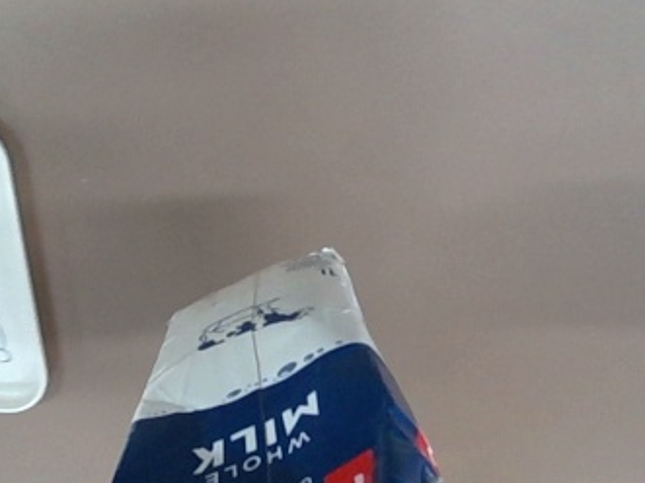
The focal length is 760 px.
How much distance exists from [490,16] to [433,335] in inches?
7.94

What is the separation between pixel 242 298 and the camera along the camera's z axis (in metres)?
0.238

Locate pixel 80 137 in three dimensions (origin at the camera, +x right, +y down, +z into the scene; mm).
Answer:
(-149, -63, 473)

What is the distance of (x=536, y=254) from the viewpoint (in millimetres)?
476

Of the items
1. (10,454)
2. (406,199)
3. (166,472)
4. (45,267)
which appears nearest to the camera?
(166,472)

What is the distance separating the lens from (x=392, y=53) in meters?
0.440

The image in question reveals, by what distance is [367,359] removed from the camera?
0.184 metres

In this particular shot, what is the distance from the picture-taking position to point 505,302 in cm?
49.0

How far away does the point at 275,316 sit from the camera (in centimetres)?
21.9

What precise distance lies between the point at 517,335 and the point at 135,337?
0.261 metres

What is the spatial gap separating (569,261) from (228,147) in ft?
0.736

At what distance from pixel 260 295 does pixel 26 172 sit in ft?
0.996

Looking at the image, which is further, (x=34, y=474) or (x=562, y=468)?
(x=34, y=474)

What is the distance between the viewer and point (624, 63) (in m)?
0.431

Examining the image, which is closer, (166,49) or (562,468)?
(166,49)

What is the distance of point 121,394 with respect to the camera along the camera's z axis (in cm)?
54.0

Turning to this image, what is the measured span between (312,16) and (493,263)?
0.610 ft

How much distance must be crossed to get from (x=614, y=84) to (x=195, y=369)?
33.3cm

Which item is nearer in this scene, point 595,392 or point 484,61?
point 484,61

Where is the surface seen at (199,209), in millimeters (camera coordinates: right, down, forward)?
(-78, -19, 483)

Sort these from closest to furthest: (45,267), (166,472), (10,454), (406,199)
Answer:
(166,472), (406,199), (45,267), (10,454)

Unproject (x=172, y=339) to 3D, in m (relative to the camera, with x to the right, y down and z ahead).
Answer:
(-0.044, 0.029, 0.217)

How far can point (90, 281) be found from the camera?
0.509m
